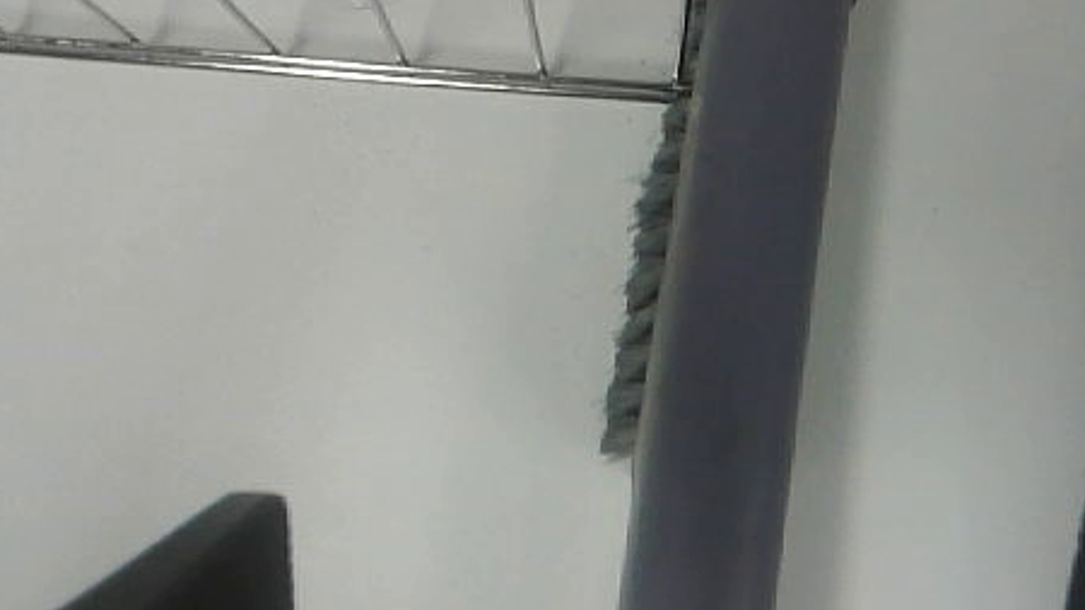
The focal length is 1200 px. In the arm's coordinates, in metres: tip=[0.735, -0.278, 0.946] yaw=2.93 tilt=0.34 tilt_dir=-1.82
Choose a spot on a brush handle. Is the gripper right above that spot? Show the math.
Brush handle: at (714, 449)
Going straight down, the gripper lands at: (656, 399)
Error right in the picture: about 0.012 m
Error up in the picture: about -0.009 m
Picture right, in the arm's axes = (cos(yaw), sin(yaw)) = (cos(2.93), sin(2.93)) = (-0.978, 0.210)
Picture up, in the arm's axes = (-sin(yaw), cos(yaw)) = (-0.210, -0.978)
Move = error right * picture right + error up * picture up = 0.012 * (-0.978, 0.210) + (-0.009) * (-0.210, -0.978) = (-0.010, 0.011) m
Goal = tip + move = (0.735, -0.278) + (-0.010, 0.011) = (0.725, -0.267) m
Length of the move = sqrt((-0.010)^2 + 0.011^2) = 0.015 m
Lined up (within 0.02 m)? 0.015 < 0.02, so yes
